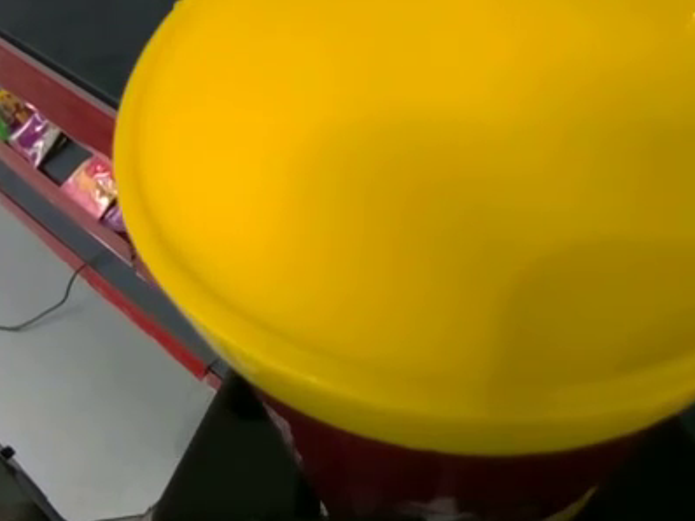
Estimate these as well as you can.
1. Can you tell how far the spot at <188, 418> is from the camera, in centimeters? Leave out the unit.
123
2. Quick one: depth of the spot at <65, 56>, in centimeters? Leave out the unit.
45
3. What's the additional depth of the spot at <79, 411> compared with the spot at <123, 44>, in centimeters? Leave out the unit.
84
